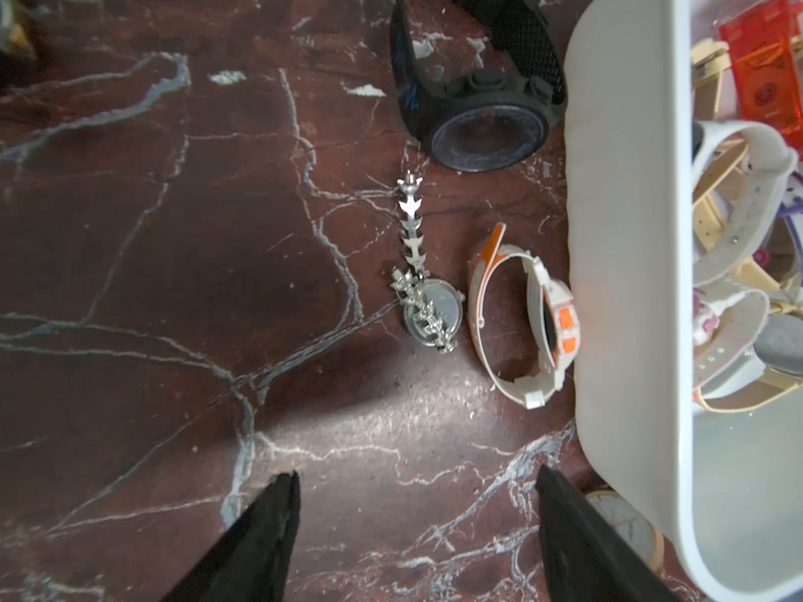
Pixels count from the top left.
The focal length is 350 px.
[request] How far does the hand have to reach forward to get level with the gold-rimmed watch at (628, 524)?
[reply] 3.8 centimeters.
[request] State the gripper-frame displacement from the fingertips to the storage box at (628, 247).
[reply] 7.4 centimeters right, 4.5 centimeters up and 5.3 centimeters forward, relative to the hand.
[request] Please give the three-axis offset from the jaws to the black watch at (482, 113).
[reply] 2.1 centimeters right, 8.4 centimeters up and 6.2 centimeters forward, gripper frame.
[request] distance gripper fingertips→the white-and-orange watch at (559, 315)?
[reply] Distance is 7.8 centimeters.
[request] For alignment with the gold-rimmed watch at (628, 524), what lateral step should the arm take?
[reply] 10.0 centimeters right or so.
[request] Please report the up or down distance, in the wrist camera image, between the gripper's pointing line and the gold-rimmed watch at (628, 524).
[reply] Around 8.1 centimeters down, I think.
